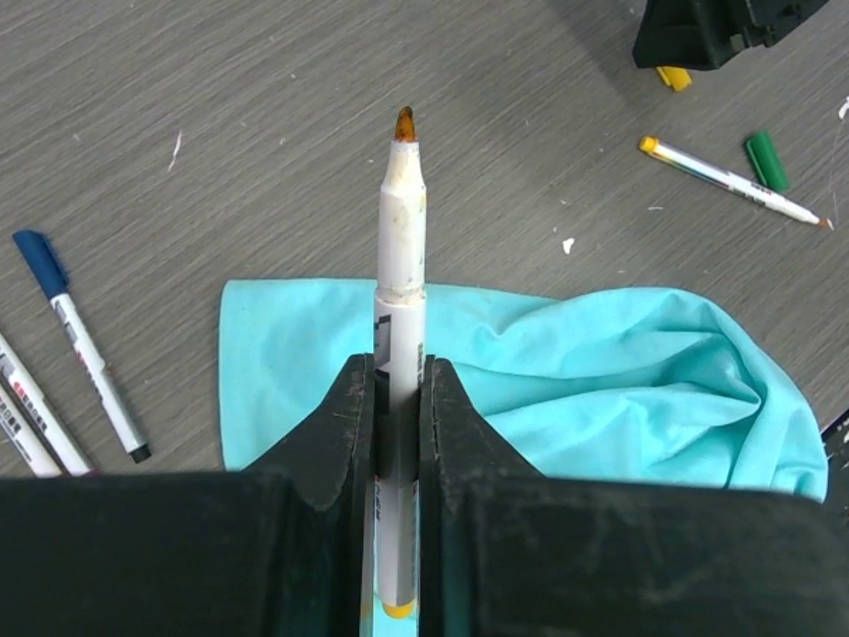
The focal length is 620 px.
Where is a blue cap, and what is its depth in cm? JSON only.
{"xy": [36, 250], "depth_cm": 32.9}
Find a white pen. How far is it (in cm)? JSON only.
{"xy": [399, 300], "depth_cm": 10.8}
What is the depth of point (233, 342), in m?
0.333
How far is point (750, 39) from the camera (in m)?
0.300
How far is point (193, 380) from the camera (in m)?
0.338
